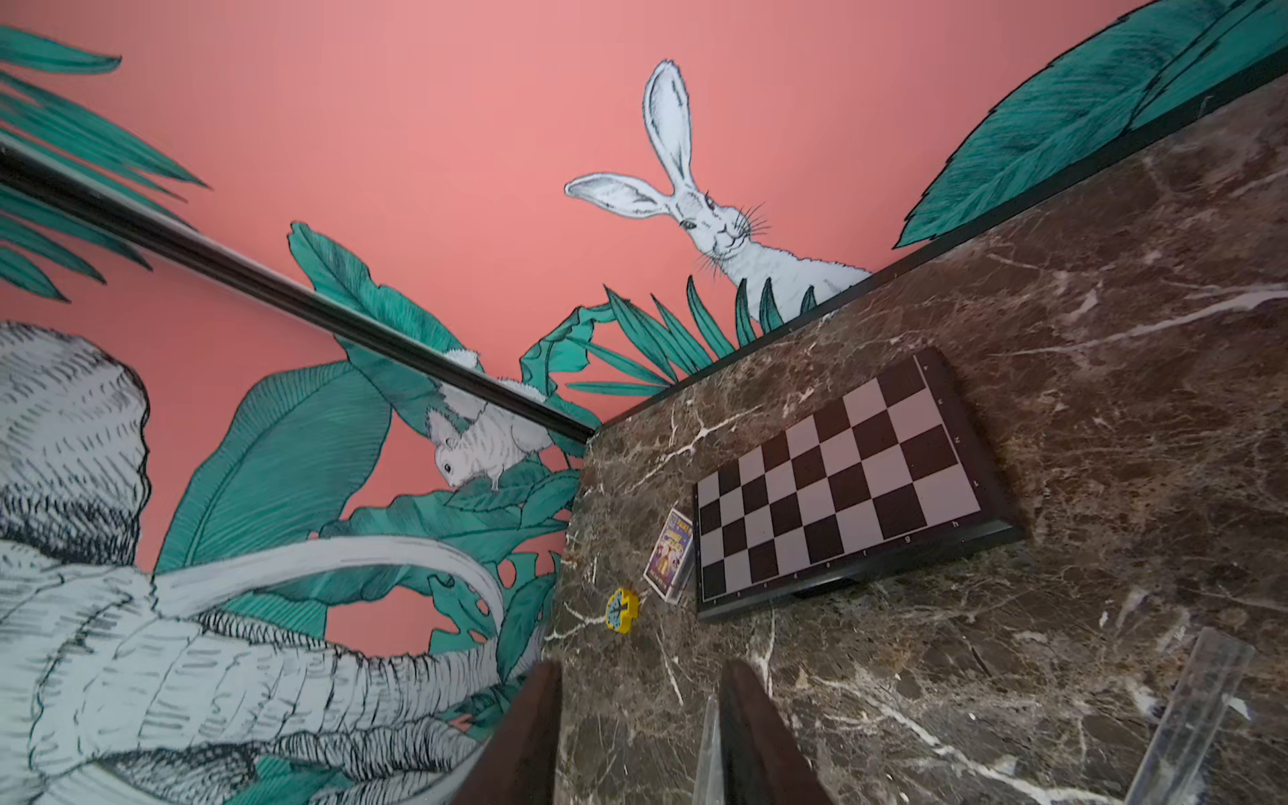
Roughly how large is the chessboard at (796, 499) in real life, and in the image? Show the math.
Physical size ~ 27.1 cm
Edges: (697, 531), (981, 441)
Size in the image = sqrt((981 - 697)**2 + (531 - 441)**2) = 298 px
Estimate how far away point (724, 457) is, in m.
0.553
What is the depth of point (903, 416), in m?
0.354
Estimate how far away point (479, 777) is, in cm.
6.2
